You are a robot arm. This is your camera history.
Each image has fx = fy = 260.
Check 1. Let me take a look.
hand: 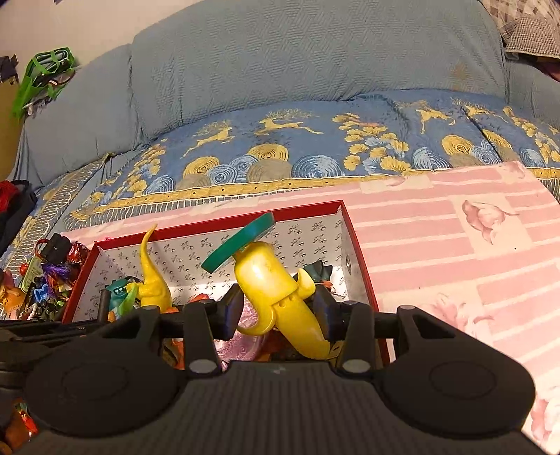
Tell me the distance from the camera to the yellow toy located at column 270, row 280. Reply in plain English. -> Seen from the camera, the yellow toy located at column 270, row 280 lies at a depth of 128 millimetres.
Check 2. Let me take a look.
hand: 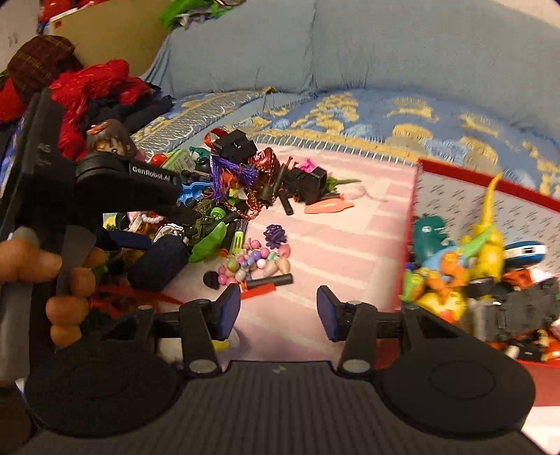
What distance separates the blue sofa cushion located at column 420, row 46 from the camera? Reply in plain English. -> In camera coordinates, the blue sofa cushion located at column 420, row 46 has a depth of 628 millimetres.
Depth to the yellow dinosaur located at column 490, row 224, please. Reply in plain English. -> From the viewpoint of this photo, the yellow dinosaur located at column 490, row 224 is 184 millimetres away.
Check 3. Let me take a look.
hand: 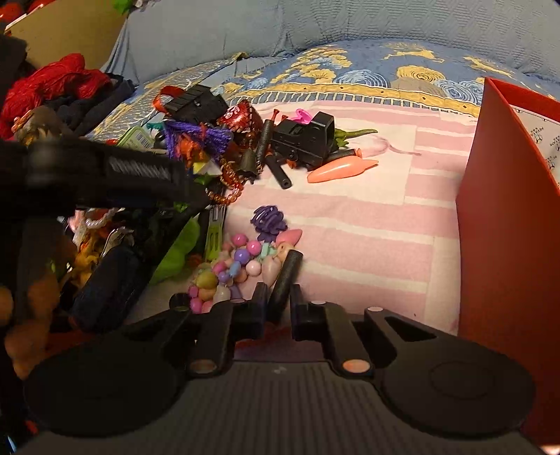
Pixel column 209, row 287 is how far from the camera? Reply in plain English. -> The camera is separated from pixel column 209, row 287 by 170 millimetres.
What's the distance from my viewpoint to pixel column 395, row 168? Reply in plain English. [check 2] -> The camera sees pixel column 395, row 168 at a depth of 397 millimetres.
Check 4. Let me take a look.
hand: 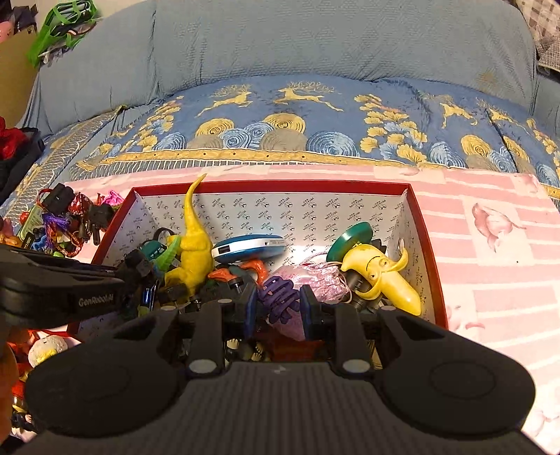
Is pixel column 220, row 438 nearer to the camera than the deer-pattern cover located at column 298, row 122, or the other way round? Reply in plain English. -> Checking the deer-pattern cover located at column 298, row 122 against pixel column 220, row 438, the one with less depth is pixel column 220, row 438.
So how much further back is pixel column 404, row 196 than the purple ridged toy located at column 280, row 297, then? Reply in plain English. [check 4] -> Along the optical axis, pixel column 404, row 196 is offset behind the purple ridged toy located at column 280, row 297 by 101 millimetres.
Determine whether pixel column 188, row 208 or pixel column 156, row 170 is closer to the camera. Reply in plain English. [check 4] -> Between pixel column 188, row 208 and pixel column 156, row 170, the one closer to the camera is pixel column 188, row 208.
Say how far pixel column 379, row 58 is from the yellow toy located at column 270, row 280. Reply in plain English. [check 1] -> The estimated distance from the yellow toy located at column 270, row 280 to pixel column 379, row 58 is 911 millimetres.
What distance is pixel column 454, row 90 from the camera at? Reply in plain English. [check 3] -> The distance from the camera to pixel column 454, row 90 comes out to 300 millimetres.
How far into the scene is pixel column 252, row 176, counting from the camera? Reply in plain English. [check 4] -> From the look of it, pixel column 252, row 176 is 417 millimetres from the camera.
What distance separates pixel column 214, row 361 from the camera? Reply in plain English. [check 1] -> Pixel column 214, row 361 is at a depth of 59 millimetres.
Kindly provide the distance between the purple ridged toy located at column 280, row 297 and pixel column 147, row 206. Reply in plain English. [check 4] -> Straight-line distance, the purple ridged toy located at column 280, row 297 to pixel column 147, row 206: 228 millimetres.
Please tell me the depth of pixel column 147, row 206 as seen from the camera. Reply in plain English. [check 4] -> In camera coordinates, pixel column 147, row 206 has a depth of 286 millimetres.
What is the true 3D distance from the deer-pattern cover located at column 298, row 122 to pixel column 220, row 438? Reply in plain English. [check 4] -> The 3D distance between the deer-pattern cover located at column 298, row 122 and pixel column 220, row 438 comes to 529 millimetres.
